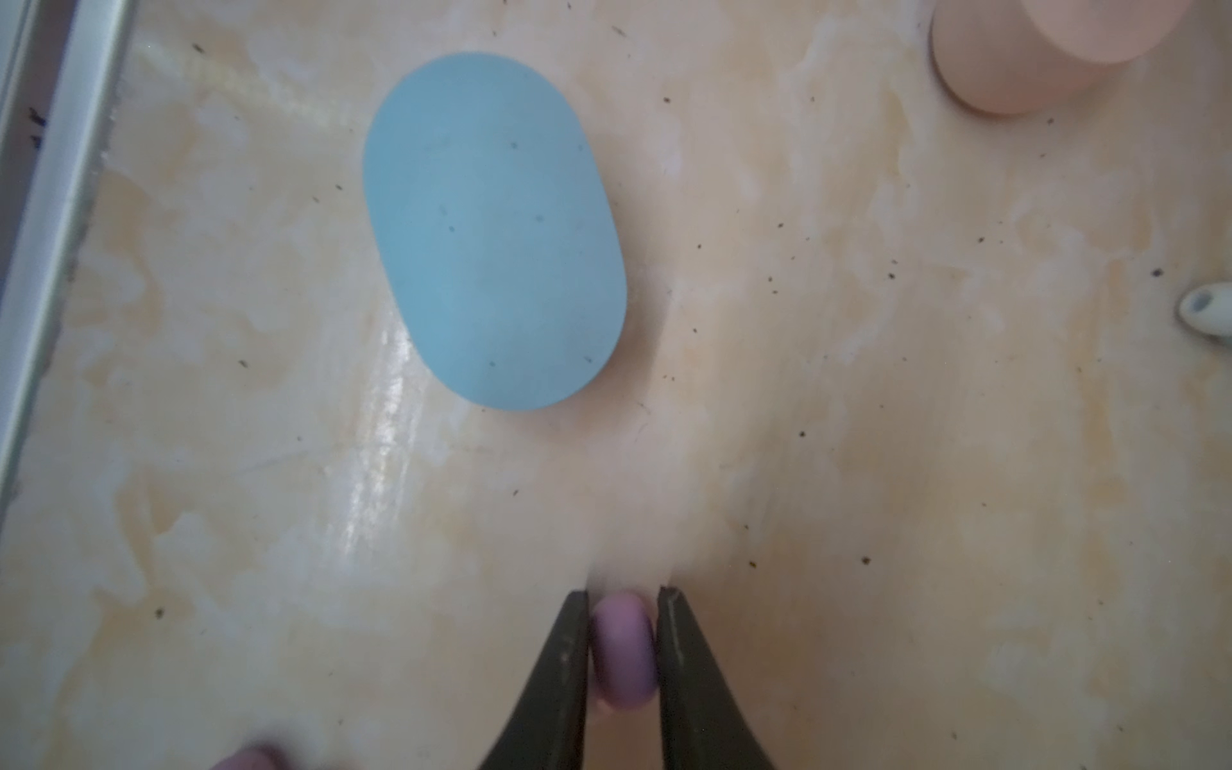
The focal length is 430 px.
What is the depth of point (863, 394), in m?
0.106
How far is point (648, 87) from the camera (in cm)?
10.0
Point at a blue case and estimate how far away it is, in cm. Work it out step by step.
Pixel: (493, 234)
Edges: (384, 268), (605, 194)
Size in pixels = √((605 - 384)² + (268 - 194)²) = 233 px
True size ≈ 3.9 cm
Depth = focal length · true size / size in pixels = 430 · 3.9 / 233 = 7.2 cm
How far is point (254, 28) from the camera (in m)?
0.094
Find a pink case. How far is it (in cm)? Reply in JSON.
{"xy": [1027, 59], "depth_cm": 8.8}
